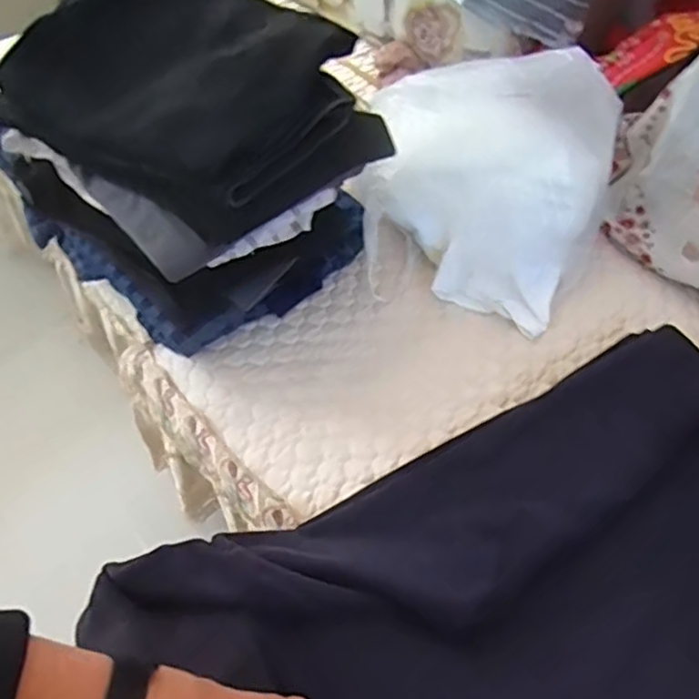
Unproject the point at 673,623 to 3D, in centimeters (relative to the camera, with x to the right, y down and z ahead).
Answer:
(27.0, 22.8, 54.4)

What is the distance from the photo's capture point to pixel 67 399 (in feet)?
4.63

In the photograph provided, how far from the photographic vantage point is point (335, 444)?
666mm

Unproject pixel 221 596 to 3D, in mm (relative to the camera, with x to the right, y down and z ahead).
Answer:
(-93, 181, 477)

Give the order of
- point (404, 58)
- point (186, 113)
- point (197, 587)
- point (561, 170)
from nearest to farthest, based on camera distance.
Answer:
1. point (197, 587)
2. point (186, 113)
3. point (561, 170)
4. point (404, 58)

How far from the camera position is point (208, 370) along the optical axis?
713 mm

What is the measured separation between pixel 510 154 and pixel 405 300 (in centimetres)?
19.9

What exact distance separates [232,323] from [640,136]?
543 mm

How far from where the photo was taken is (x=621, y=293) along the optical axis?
77.1 centimetres

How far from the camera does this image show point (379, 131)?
2.067 feet

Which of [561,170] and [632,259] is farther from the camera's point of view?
[632,259]

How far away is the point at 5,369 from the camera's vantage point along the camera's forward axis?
142.5 cm

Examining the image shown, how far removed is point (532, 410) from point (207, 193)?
1.244 feet

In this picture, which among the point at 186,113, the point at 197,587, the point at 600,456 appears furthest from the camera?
the point at 600,456

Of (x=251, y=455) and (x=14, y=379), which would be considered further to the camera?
(x=14, y=379)

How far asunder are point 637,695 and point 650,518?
0.16 m

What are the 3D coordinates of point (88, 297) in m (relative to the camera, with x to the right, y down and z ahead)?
(-0.403, -0.081, 1.007)

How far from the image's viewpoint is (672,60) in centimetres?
84.0

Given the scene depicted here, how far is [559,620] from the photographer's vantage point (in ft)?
1.77

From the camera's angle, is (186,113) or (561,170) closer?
(186,113)

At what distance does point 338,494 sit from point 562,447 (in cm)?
22.2

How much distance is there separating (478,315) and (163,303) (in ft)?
1.16

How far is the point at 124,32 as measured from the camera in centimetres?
64.0
